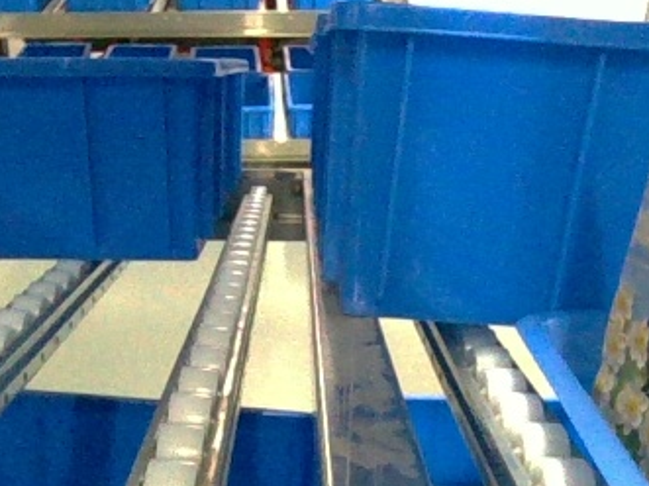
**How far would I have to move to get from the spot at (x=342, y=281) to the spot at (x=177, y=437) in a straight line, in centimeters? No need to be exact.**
15 cm

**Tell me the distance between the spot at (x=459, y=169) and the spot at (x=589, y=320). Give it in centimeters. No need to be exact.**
I get 12 cm.

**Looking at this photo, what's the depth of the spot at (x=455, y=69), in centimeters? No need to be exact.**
That's 43 cm.

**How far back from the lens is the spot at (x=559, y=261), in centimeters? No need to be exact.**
About 46 cm from the camera.

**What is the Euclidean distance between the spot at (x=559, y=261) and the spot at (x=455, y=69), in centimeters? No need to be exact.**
Around 12 cm, point to point.

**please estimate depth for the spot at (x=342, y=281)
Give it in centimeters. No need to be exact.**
48 cm.

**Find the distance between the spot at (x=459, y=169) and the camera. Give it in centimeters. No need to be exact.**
Estimated at 45 cm.

